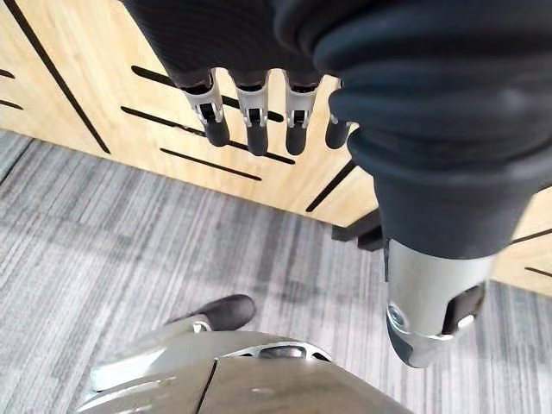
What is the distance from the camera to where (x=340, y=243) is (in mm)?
694

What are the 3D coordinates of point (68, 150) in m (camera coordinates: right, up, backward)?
(-0.504, 0.151, -0.611)

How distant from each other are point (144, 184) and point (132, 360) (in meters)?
0.469

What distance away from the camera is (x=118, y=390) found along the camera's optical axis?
148mm

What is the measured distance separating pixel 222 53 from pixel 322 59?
0.035 metres

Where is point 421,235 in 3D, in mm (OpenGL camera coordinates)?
(40, -6, -77)

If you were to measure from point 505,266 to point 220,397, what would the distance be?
0.716m

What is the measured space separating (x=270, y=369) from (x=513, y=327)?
2.920 feet

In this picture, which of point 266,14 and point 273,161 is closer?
point 266,14

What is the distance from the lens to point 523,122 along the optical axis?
1.97 inches

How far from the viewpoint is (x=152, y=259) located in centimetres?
56.4

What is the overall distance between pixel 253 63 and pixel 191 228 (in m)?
0.569

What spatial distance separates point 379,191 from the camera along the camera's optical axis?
0.262 ft

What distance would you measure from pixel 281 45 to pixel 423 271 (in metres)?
0.081

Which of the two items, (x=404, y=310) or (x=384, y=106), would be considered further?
(x=404, y=310)

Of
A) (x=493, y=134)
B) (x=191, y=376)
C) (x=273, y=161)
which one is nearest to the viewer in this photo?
(x=493, y=134)

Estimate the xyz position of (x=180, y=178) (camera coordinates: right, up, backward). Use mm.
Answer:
(-221, 79, -559)

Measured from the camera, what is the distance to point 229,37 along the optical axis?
7.3 centimetres

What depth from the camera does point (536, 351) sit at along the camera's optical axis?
0.720 m

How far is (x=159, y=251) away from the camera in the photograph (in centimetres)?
57.3

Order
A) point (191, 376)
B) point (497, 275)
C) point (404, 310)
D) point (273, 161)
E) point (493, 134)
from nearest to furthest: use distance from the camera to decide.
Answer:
point (493, 134), point (404, 310), point (191, 376), point (273, 161), point (497, 275)

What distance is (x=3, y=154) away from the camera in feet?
1.885

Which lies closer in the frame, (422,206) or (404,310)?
(422,206)
